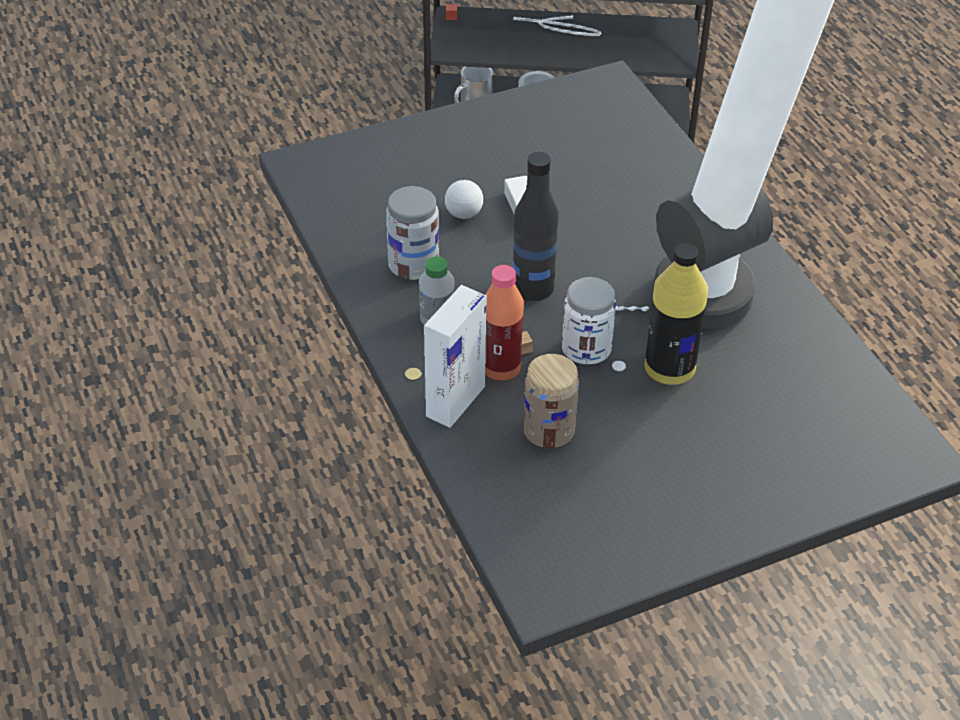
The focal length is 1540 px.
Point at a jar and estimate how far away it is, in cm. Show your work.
Pixel: (550, 401)
Edge pixels: (548, 447), (553, 354)
Size in pixels = √((553 − 548)² + (447 − 354)²) = 93 px
True size ≈ 12.3 cm
Depth = focal length × true size / size in pixels = 1540 × 12.3 / 93 = 203.7 cm
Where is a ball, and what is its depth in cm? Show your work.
Pixel: (463, 199)
Edge pixels: (450, 186), (476, 212)
Size in pixels = √((476 − 450)² + (212 − 186)²) = 37 px
True size ≈ 5.4 cm
Depth = focal length × true size / size in pixels = 1540 × 5.4 / 37 = 224.8 cm
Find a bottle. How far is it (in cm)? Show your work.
Pixel: (676, 319)
Edge pixels: (651, 310), (703, 317)
Size in pixels = √((703 − 651)² + (317 − 310)²) = 52 px
True size ≈ 6.8 cm
Depth = focal length × true size / size in pixels = 1540 × 6.8 / 52 = 201.4 cm
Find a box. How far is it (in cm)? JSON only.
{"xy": [455, 355], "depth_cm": 192.6}
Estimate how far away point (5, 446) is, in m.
3.11
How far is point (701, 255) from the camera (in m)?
2.04
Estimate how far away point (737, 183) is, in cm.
196.0
